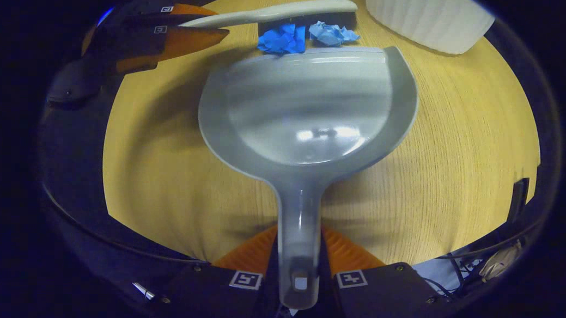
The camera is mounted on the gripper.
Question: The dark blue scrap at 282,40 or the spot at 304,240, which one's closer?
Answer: The spot at 304,240 sits closer.

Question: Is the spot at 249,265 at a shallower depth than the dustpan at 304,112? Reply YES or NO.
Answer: YES.

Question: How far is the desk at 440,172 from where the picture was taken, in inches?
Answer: Roughly 4.6 inches from the viewpoint.

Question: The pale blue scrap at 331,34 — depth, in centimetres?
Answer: Somewhere near 14.0 centimetres.

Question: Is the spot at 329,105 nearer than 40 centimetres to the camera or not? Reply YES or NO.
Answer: YES.

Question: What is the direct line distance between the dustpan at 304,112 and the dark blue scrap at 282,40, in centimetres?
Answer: My estimate is 9.9 centimetres.

